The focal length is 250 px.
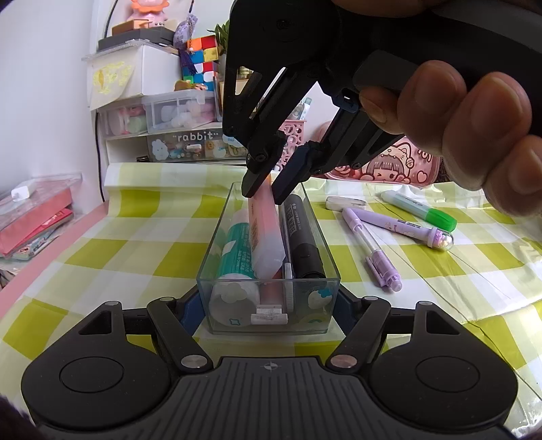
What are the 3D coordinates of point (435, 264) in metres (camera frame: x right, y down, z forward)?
(0.152, 0.033, 0.195)

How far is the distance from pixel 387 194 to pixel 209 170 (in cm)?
23.9

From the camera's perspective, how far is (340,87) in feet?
0.30

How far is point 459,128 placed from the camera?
0.05 metres

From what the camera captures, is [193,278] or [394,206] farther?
[394,206]

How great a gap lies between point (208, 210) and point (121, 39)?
27.1 cm

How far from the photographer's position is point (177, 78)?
33.0 centimetres

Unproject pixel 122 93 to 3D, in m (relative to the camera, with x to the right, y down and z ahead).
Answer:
(-0.179, -0.162, 0.236)

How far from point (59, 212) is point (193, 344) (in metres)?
0.57

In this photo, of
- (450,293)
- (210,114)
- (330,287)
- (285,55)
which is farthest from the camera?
(210,114)

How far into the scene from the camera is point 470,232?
24.6 centimetres

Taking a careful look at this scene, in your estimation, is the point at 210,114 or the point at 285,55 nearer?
the point at 285,55

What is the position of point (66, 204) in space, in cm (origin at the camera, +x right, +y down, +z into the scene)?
(-47.2, -5.4, 44.6)

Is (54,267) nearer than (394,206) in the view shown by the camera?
Yes

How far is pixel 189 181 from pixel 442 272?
0.29 m

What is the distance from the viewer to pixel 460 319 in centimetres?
13.4

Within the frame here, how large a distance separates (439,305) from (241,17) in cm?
20.6

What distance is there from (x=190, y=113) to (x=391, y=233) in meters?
0.28

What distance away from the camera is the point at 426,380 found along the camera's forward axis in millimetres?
47

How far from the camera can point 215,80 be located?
0.34m

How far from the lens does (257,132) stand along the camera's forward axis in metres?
0.12

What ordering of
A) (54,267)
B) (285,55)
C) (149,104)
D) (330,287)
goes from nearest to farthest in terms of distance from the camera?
(285,55)
(330,287)
(54,267)
(149,104)

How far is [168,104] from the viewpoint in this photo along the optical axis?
0.880 feet
